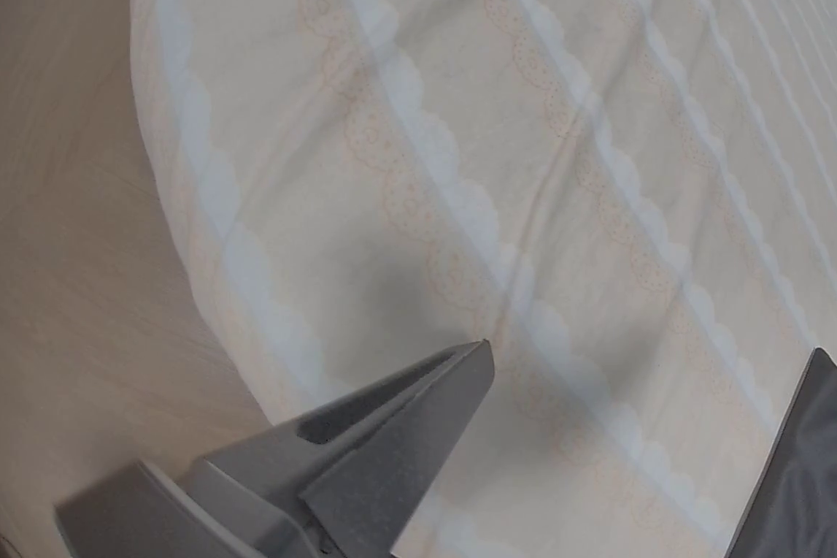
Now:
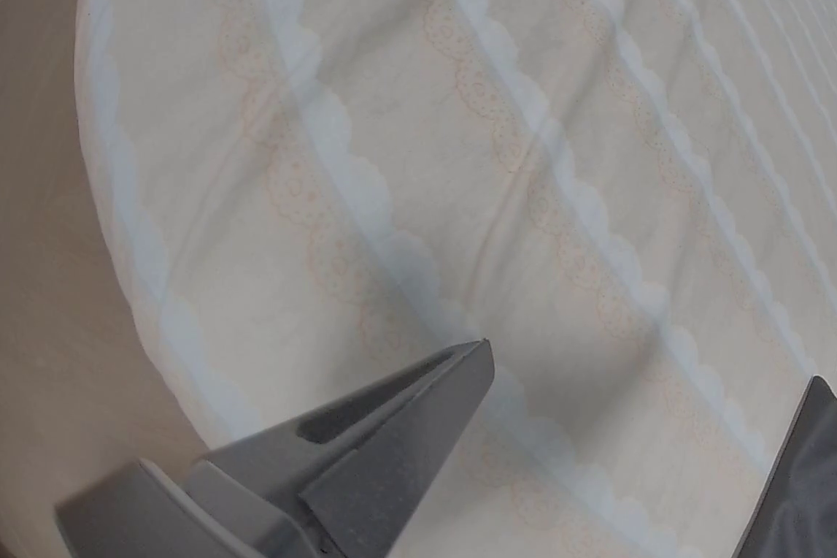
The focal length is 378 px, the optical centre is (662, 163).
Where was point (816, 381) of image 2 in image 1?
[818, 352]
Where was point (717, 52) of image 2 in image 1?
[731, 45]
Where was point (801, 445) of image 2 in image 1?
[805, 411]
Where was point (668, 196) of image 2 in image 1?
[689, 169]
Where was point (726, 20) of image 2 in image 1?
[738, 17]
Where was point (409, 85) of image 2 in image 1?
[474, 55]
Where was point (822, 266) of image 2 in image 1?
[822, 248]
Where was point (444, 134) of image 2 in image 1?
[504, 98]
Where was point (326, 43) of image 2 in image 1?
[401, 12]
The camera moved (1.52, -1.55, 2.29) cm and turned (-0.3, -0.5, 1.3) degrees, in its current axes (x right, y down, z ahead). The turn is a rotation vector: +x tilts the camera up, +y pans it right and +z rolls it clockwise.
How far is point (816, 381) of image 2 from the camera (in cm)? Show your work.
Match in image 1: (818, 352)
Lens distortion: too large to triangulate
Depth by eye ≈ 24.4 cm
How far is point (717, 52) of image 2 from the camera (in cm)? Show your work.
Match in image 1: (731, 45)
Lens distortion: small
With the camera's turn undone = (731, 45) rotated by (0.3, 0.5, -1.3) degrees = (732, 41)
Disparity in x = 732 − 717 = 15 px
Pixels from centre = 732 − 662 = 70 px
Depth = (focal length × move right − pixels from centre × move ahead) ÷ disparity = (378 × 1.52 − 70 × 2.29) ÷ 15 = (574.56 − 160.3) ÷ 15 = 414.26 ÷ 15 = 27.6 cm
